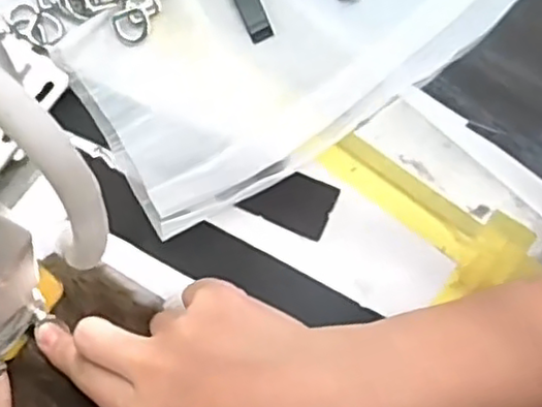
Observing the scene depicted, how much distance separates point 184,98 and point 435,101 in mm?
133

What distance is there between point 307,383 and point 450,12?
223 mm

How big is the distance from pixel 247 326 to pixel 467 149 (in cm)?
16.5

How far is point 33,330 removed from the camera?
13.21 inches

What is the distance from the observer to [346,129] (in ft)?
1.238

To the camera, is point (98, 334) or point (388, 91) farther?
point (388, 91)

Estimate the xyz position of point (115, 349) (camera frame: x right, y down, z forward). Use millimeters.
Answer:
(-68, 64, 303)

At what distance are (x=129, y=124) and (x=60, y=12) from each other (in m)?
0.075

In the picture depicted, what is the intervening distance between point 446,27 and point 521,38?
0.135 ft

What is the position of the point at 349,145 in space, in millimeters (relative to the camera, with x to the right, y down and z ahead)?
(40, -30, 378)

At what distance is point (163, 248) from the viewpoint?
0.356 meters

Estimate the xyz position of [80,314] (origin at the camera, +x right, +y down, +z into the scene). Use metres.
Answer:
(-0.093, 0.054, 0.333)

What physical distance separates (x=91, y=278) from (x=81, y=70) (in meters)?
0.111

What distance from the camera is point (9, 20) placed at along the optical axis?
0.369 meters

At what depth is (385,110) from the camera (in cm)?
38.2

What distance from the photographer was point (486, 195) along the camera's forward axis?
1.237 ft

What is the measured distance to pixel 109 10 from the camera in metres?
0.377

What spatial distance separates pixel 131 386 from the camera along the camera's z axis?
11.70 inches

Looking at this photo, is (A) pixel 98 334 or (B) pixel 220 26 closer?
(A) pixel 98 334

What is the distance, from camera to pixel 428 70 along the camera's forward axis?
0.392m

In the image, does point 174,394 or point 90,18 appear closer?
point 174,394
